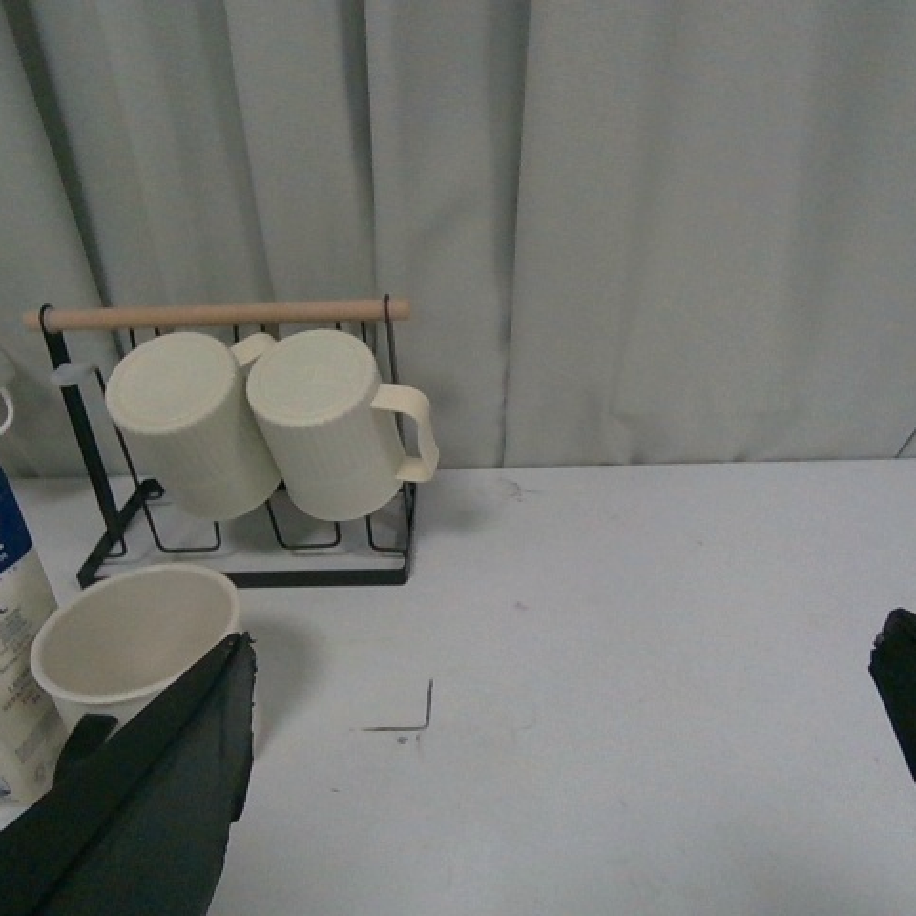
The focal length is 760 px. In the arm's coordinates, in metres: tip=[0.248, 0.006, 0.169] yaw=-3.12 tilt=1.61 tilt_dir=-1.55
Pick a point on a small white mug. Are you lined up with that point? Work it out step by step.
Small white mug: pixel (138, 628)
Going straight down, the gripper lands: below the picture
Error right in the picture ≈ -0.193 m
Error up in the picture ≈ 0.240 m
Picture right, in the arm's axes = (cos(yaw), sin(yaw)) = (cos(-3.12), sin(-3.12)) = (-1.000, -0.022)
Picture up, in the arm's axes = (-sin(yaw), cos(yaw)) = (0.022, -1.000)
Move = error right * picture right + error up * picture up = -0.193 * (-1.000, -0.022) + 0.240 * (0.022, -1.000) = (0.198, -0.236) m
Target = tip + move = (0.248, 0.006) + (0.198, -0.236) = (0.446, -0.230) m
Distance to move = sqrt(0.198^2 + (-0.236)^2) = 0.308 m
Lined up (within 0.02 m)? 0.308 >= 0.02, so no
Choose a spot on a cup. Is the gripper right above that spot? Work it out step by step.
Cup: pixel (321, 399)
Going straight down, the gripper lands: below the picture
Error right in the picture ≈ -0.094 m
Error up in the picture ≈ 0.309 m
Picture right, in the arm's axes = (cos(yaw), sin(yaw)) = (cos(-3.12), sin(-3.12)) = (-1.000, -0.022)
Picture up, in the arm's axes = (-sin(yaw), cos(yaw)) = (0.022, -1.000)
Move = error right * picture right + error up * picture up = -0.094 * (-1.000, -0.022) + 0.309 * (0.022, -1.000) = (0.101, -0.307) m
Target = tip + move = (0.248, 0.006) + (0.101, -0.307) = (0.349, -0.301) m
Distance to move = sqrt(0.101^2 + (-0.307)^2) = 0.323 m
Lined up (within 0.02 m)? 0.323 >= 0.02, so no
